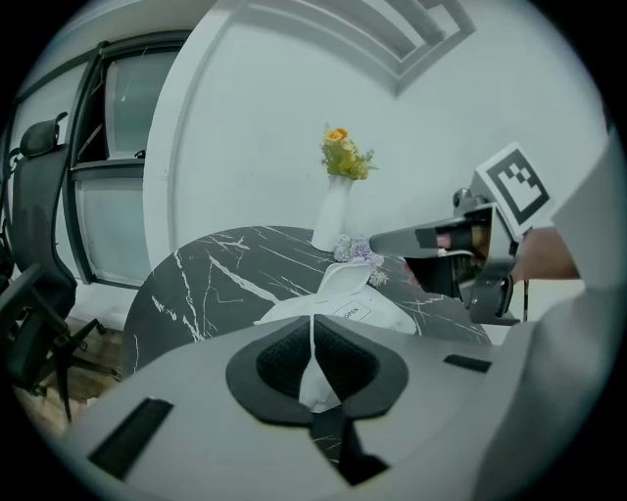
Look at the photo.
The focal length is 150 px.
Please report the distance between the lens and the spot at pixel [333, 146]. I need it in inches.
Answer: Maybe 12.8 inches.
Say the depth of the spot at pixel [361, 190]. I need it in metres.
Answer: I'd say 0.722 metres.
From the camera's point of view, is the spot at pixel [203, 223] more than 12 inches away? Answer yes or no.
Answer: yes
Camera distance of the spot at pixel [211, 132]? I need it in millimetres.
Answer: 390 millimetres from the camera.
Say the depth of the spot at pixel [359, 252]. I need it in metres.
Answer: 0.374 metres.
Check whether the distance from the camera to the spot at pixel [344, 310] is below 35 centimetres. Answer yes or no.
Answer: yes
